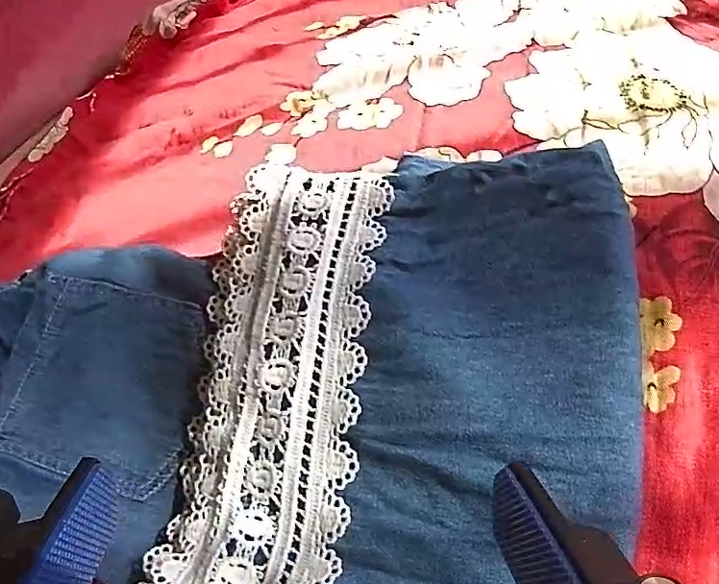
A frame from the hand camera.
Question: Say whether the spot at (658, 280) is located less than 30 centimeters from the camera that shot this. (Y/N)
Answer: Y

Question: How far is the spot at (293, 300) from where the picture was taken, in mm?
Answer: 232 millimeters

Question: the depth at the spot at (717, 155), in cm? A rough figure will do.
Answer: 25 centimeters

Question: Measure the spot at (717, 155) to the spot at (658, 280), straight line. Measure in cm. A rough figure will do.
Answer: 9 centimeters

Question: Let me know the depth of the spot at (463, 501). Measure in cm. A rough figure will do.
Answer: 18 centimeters

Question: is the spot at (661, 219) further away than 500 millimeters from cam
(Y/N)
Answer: N

